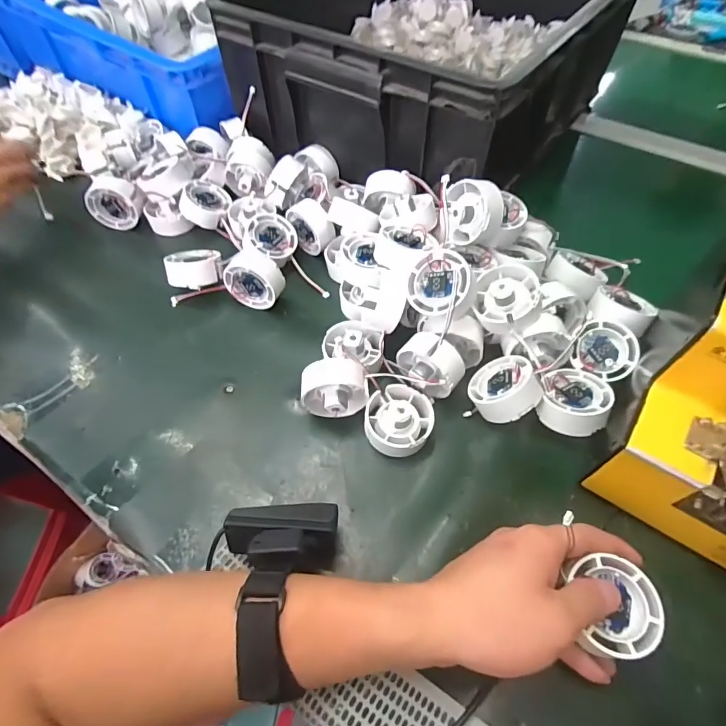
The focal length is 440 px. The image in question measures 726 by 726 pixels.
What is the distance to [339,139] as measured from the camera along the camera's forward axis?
52.5 cm

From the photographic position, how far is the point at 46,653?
0.226 meters

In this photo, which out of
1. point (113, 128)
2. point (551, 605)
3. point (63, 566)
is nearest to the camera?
point (551, 605)

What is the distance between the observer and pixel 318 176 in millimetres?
495

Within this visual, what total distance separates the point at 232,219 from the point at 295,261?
96 millimetres

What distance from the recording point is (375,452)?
35.5 centimetres

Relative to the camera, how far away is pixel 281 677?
0.731ft

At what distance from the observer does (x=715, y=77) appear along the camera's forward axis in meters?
0.778

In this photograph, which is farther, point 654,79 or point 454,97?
point 654,79

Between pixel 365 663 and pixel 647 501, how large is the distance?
0.229 metres

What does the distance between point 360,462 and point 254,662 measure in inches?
6.17

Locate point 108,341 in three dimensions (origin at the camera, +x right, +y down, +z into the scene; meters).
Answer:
(-0.251, -0.021, 0.429)

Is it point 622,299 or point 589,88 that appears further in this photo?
point 589,88

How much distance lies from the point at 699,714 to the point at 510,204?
0.398 metres

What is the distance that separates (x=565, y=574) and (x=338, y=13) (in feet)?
2.686

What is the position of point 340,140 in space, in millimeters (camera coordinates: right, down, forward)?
(-27, -268, 526)

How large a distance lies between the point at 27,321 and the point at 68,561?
1.859 ft

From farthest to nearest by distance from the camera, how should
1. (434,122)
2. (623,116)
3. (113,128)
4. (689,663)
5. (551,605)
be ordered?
(623,116) > (113,128) > (434,122) > (689,663) > (551,605)

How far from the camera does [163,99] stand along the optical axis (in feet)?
1.807

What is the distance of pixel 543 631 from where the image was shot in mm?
216

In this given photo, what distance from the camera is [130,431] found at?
0.373 metres

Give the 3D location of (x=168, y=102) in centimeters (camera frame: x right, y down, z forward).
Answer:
(-24.6, -33.0, 55.2)

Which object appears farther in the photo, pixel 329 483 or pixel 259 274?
pixel 259 274
